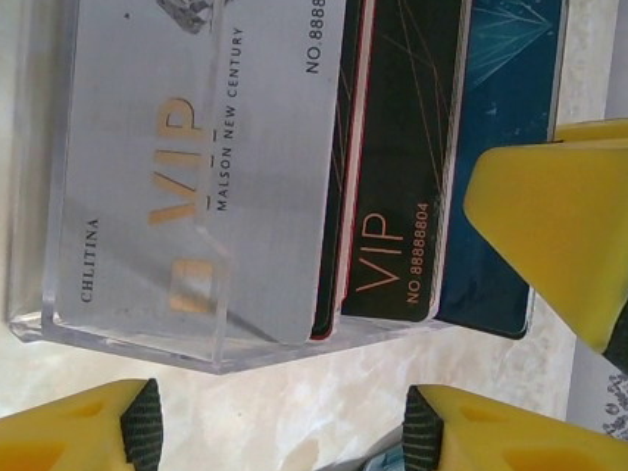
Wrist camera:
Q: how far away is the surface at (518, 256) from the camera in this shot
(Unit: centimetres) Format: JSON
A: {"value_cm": 11.1}
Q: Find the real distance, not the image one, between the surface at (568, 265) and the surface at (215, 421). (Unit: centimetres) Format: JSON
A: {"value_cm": 12.3}
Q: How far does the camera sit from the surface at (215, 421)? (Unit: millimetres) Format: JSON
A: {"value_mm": 184}
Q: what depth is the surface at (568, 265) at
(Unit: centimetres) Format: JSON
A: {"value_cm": 10.2}
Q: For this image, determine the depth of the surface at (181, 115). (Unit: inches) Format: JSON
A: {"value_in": 4.7}
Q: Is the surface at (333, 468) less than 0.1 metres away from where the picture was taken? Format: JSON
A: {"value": false}
